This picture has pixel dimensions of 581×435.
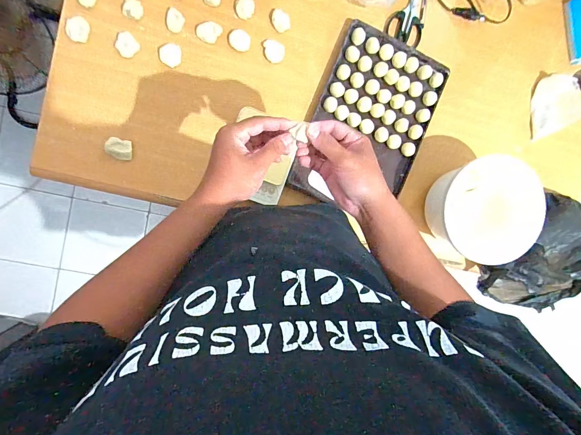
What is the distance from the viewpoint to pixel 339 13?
0.66 m

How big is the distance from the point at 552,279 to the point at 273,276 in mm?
663

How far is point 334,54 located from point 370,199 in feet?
1.38

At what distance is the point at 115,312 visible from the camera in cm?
31.4

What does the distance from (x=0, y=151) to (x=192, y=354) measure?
1647 mm

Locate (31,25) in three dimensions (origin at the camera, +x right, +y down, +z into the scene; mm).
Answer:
(-1022, -758, 1251)

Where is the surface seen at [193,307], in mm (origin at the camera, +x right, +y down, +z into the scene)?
(-74, 69, 240)

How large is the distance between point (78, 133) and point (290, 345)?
0.61 metres

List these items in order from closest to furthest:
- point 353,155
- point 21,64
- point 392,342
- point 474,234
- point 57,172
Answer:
point 392,342
point 353,155
point 57,172
point 474,234
point 21,64

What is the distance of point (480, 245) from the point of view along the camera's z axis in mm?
657

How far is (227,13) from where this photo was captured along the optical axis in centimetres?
63.0

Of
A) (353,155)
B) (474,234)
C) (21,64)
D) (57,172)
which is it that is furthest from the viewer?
(21,64)

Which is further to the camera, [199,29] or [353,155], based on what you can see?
[199,29]

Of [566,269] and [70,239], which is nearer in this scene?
[566,269]

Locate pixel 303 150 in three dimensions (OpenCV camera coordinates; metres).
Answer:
(0.017, -0.089, 0.417)

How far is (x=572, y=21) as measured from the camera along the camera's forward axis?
28.33 inches

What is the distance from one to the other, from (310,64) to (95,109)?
1.438 feet

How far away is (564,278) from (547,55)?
0.51 m

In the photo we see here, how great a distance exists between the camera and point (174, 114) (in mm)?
633

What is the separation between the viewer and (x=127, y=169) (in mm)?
624

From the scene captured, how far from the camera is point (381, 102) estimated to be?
2.210ft

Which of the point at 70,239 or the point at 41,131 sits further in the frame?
the point at 70,239

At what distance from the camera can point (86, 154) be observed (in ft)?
1.98
